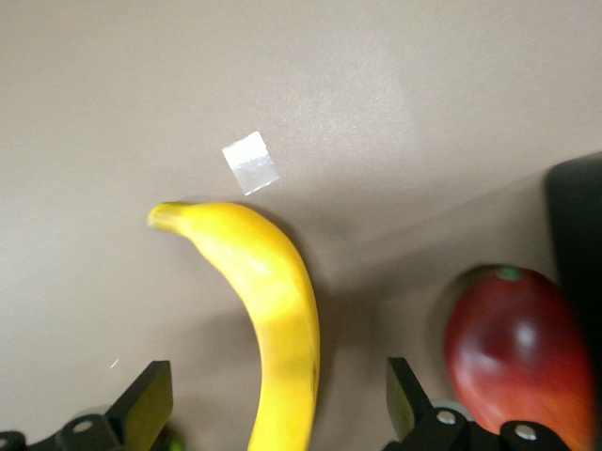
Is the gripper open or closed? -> The gripper is open.
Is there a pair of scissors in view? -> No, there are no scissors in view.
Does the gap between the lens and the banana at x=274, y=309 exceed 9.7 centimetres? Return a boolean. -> True
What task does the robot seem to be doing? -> Picking up a banana
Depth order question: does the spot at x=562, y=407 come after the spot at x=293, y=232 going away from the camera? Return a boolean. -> False
